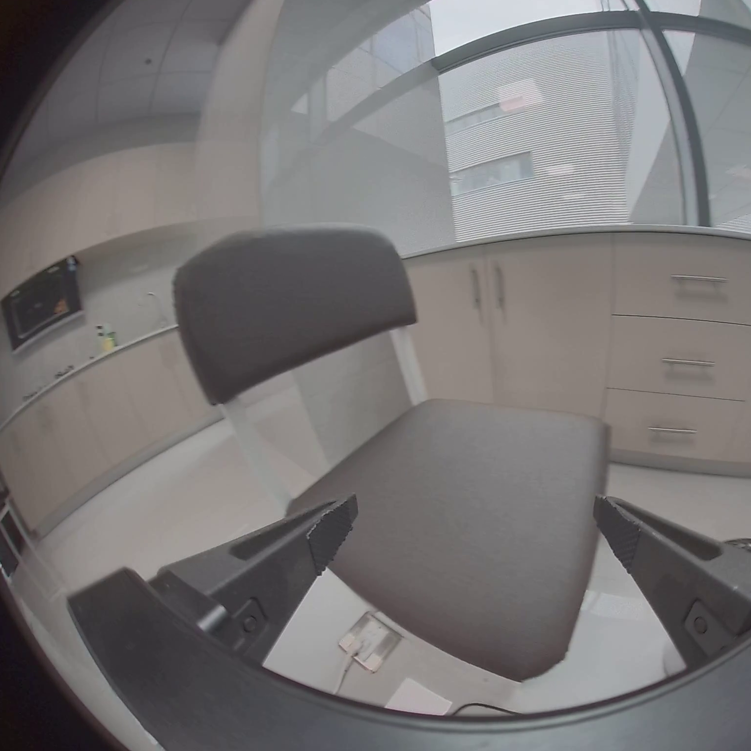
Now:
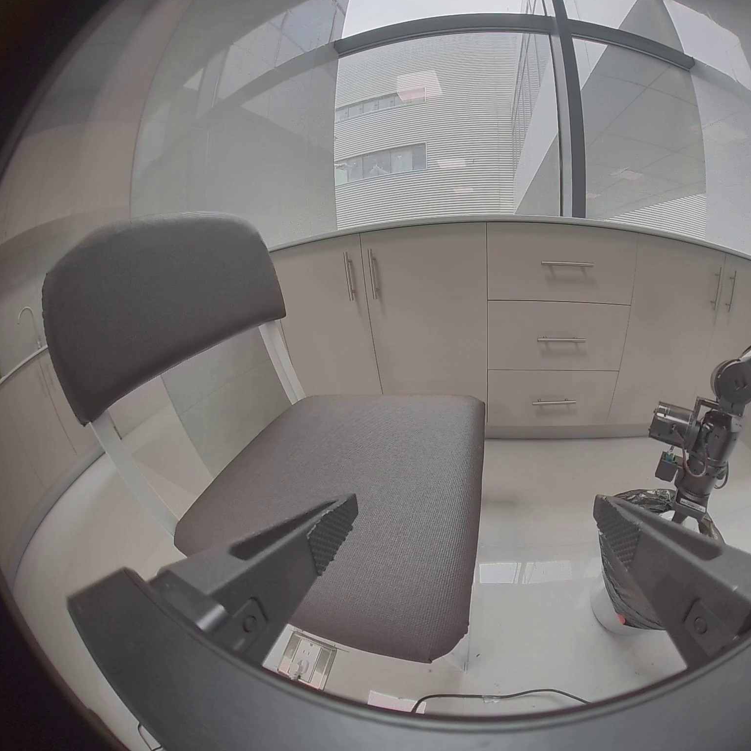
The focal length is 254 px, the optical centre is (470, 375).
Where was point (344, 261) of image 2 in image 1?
[468, 271]
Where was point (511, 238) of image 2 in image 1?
[638, 250]
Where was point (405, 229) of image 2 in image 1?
[529, 240]
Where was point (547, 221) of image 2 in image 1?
[678, 231]
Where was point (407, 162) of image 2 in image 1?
[515, 171]
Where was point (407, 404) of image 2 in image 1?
[531, 419]
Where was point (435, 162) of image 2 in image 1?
[542, 170]
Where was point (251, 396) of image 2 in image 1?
[372, 390]
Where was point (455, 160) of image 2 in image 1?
[562, 166]
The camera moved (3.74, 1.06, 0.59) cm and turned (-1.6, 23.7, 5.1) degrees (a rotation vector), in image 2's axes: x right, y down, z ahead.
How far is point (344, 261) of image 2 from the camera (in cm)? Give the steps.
Same point in image 1: (468, 271)
Lens distortion: too large to triangulate
Depth ≈ 67.8 cm
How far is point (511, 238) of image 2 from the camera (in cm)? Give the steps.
Same point in image 1: (638, 250)
Lens distortion: too large to triangulate
Depth ≈ 63.7 cm
